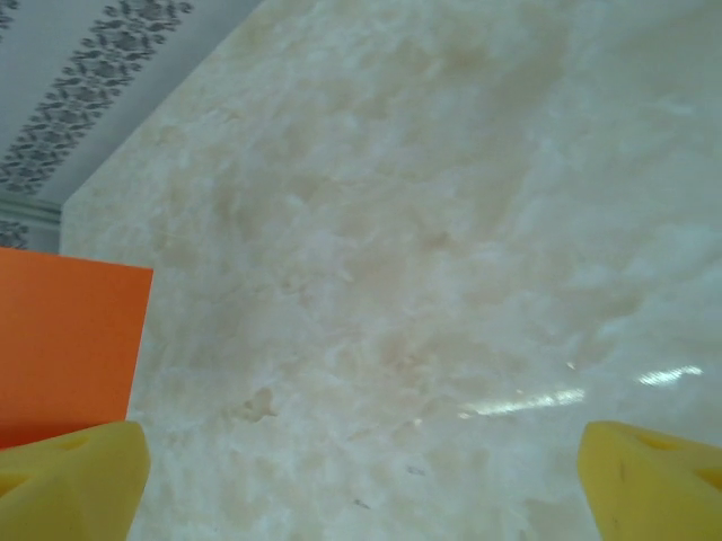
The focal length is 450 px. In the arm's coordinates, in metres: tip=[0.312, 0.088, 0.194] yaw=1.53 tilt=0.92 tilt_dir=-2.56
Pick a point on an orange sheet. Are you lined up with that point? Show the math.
Orange sheet: pixel (71, 312)
Spot straight below the gripper: (571, 407)
Error right in the image ≈ -0.202 m
Error up in the image ≈ 0.051 m
Image right, in the arm's axes = (cos(yaw), sin(yaw)) = (cos(1.53), sin(1.53)) = (0.041, 0.999)
Image up, in the arm's axes = (-sin(yaw), cos(yaw)) = (-0.999, 0.041)
Move = error right × image right + error up × image up = -0.202 × (0.041, 0.999) + 0.051 × (-0.999, 0.041) = (-0.059, -0.200) m
Target = tip + move = (0.312, 0.088) + (-0.059, -0.200) = (0.253, -0.112) m
Distance to move = √((-0.059)² + (-0.200)²) = 0.209 m
Lined up (within 0.02 m)? 0.209 ≥ 0.02, so no
